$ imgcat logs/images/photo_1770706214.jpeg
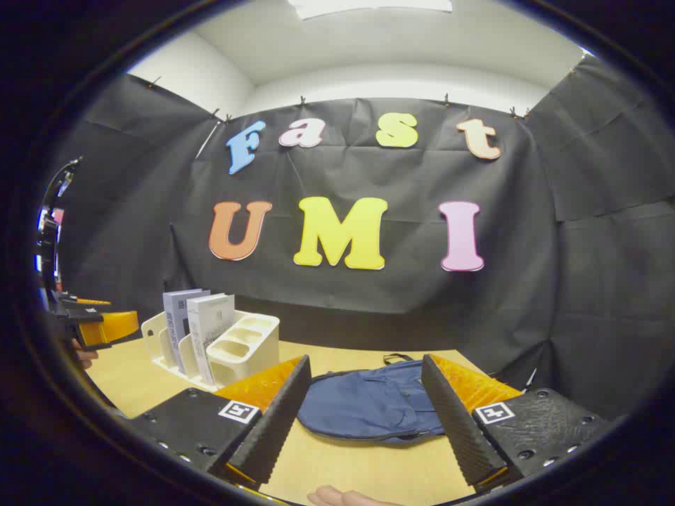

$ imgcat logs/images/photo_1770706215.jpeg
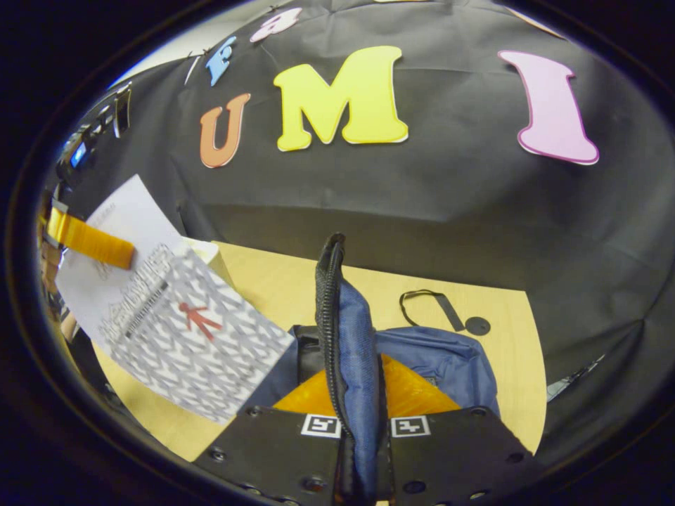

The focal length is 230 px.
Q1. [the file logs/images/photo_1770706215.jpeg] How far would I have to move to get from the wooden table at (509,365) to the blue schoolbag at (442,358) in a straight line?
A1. Approx. 16.8cm.

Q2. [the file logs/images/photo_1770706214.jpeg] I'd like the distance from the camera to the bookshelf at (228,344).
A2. Approx. 41.2cm.

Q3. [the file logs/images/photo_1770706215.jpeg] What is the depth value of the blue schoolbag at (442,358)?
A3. Approx. 26.4cm.

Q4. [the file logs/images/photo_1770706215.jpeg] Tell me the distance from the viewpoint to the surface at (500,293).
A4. Approx. 43.6cm.

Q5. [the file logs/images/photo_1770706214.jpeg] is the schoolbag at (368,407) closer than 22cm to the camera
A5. No.

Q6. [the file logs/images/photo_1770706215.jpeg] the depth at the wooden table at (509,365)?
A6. Approx. 26.8cm.

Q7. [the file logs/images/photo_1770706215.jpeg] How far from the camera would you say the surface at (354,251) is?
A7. Approx. 58.3cm.

